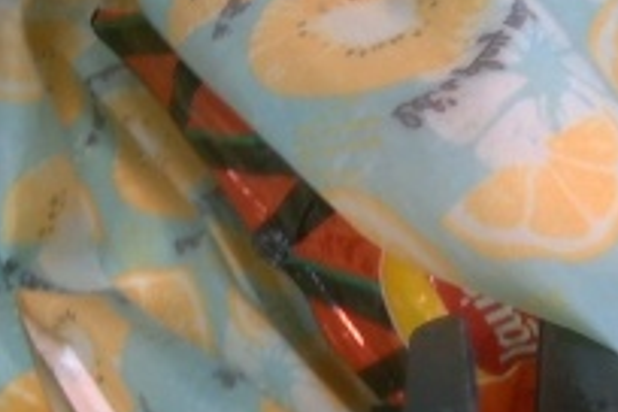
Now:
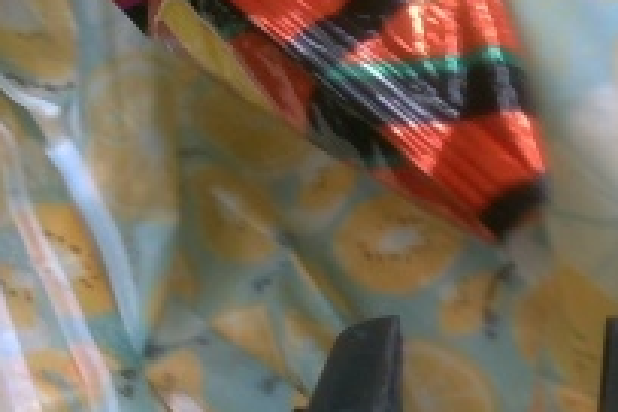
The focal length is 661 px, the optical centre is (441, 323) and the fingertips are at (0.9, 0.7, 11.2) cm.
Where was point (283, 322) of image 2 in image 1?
[227, 303]
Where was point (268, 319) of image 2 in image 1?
[197, 292]
